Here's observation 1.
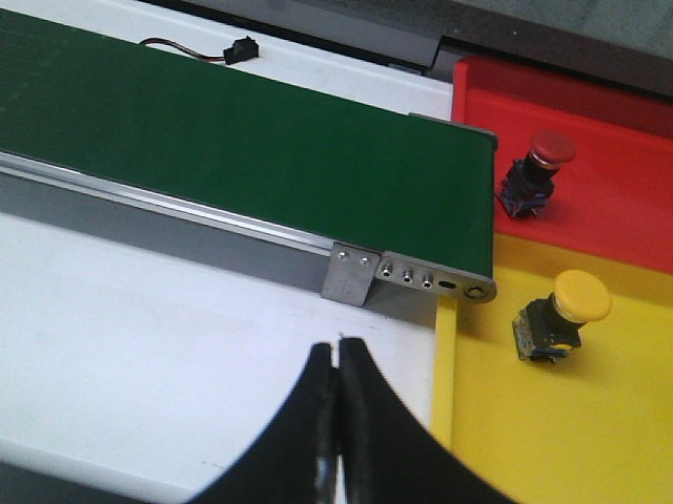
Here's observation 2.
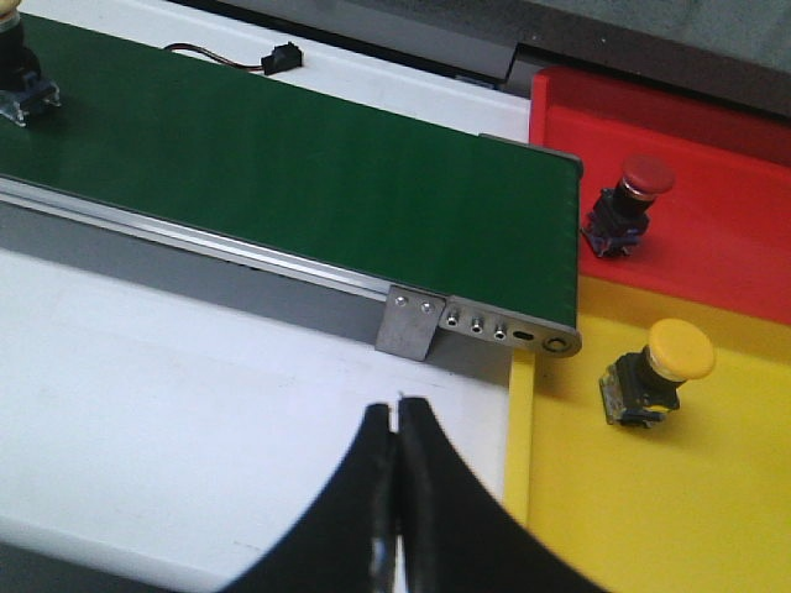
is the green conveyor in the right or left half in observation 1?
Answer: Left
